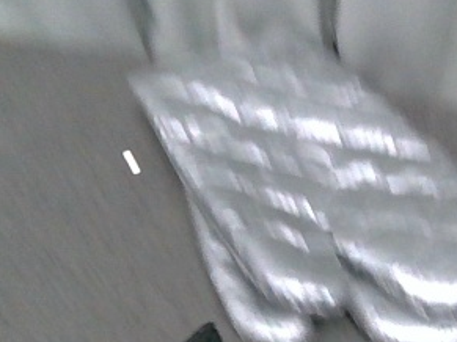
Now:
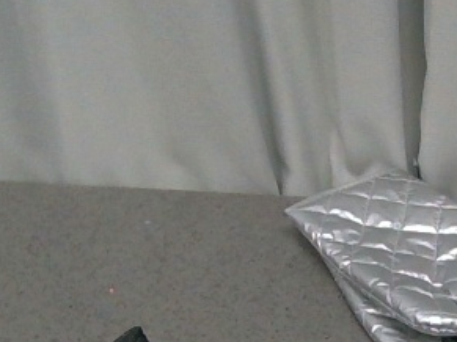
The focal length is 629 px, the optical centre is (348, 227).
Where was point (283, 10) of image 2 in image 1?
out of view
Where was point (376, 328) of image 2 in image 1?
[223, 280]
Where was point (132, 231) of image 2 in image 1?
out of view
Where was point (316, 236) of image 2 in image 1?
[167, 135]
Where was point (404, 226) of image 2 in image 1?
[297, 131]
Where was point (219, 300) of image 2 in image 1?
[13, 211]
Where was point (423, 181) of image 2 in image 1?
[339, 58]
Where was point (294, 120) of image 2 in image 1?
out of view
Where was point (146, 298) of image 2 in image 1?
out of view
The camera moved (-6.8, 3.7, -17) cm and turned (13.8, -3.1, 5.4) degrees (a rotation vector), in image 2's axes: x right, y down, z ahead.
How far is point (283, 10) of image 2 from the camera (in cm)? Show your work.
In image 1: out of view, so can't triangulate
Depth ≈ 60.2 cm
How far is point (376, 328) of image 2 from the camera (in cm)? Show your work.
In image 1: (223, 280)
Lens distortion: small
Corrected for the turn = (223, 280) rotated by (-13.8, 3.1, -5.4) degrees = (266, 448)
Shift in y = 448 − 328 = 120 px
Pixels from centre = 448 − 227 = 221 px
Depth = (focal length × move down − pixels from centre × move ahead) ÷ shift = (629 × 3.7 − 221 × (-17)) ÷ 120 = (2327.3 − (-3757)) ÷ 120 = 6084.3 ÷ 120 = 50.7 cm
